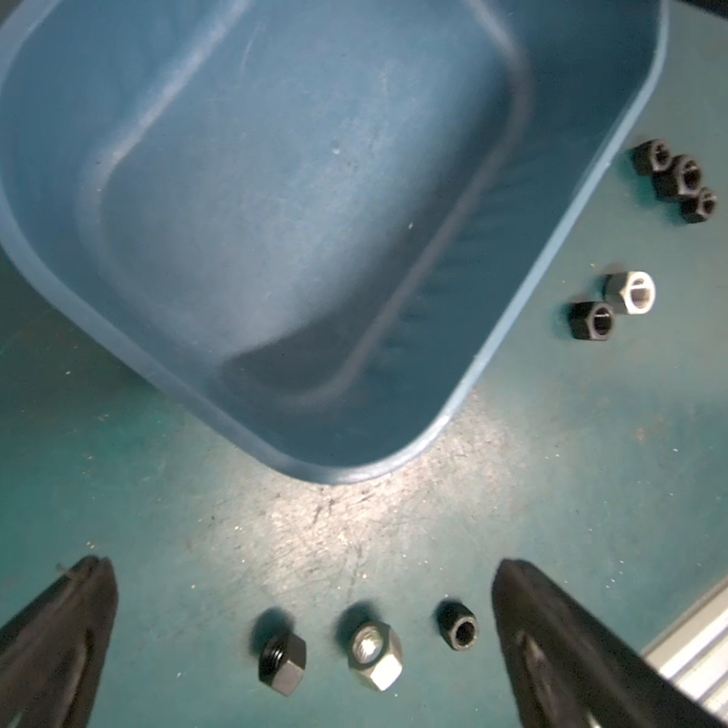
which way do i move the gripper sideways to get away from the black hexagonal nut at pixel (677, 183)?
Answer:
Left
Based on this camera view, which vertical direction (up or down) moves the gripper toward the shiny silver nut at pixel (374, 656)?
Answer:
Down
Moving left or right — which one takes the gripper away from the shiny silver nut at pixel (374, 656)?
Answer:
Left
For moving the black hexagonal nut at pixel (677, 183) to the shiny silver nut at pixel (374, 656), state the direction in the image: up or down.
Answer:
Down
